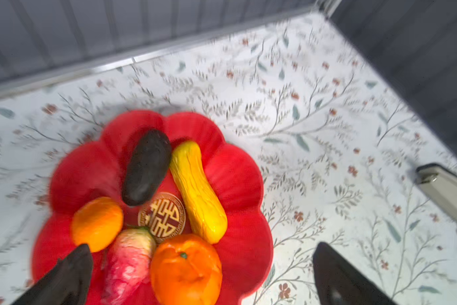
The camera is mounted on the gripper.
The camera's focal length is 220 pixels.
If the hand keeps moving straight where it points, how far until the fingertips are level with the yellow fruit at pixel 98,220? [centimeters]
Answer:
~10.7cm
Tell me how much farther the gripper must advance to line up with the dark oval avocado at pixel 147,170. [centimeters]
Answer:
~15.9cm
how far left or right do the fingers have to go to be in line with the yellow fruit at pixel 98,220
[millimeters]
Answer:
Left 105mm
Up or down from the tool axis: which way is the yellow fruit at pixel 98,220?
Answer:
Down
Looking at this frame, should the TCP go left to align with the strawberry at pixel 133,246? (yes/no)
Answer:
Yes
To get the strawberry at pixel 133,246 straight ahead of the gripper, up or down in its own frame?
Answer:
Down
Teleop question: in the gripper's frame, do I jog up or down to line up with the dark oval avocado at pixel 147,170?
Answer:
Down
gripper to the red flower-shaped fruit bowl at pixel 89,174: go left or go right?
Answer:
Left
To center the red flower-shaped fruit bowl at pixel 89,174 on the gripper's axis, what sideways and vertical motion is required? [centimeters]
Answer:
Left 13.3cm; down 8.1cm
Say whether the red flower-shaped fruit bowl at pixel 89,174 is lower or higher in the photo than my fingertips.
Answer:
Higher
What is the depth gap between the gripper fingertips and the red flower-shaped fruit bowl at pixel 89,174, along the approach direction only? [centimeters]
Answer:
~15.9cm
